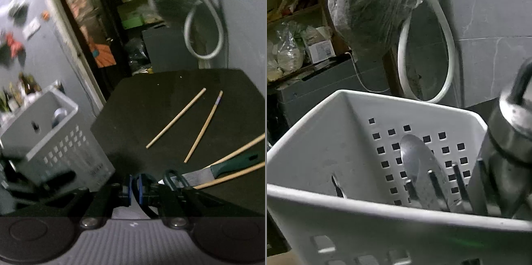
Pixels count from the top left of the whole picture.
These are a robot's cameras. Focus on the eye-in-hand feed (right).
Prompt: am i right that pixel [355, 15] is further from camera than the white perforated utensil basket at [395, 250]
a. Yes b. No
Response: a

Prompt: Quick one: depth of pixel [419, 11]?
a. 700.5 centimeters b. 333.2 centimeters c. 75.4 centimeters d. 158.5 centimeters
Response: c

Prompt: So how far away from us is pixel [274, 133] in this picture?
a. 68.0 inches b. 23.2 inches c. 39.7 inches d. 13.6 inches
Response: a

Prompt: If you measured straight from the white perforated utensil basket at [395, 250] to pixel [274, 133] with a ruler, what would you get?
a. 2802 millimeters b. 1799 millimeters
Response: b

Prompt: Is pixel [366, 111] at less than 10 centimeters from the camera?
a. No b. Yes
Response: a

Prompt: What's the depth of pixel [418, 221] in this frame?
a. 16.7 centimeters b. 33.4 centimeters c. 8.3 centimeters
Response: c

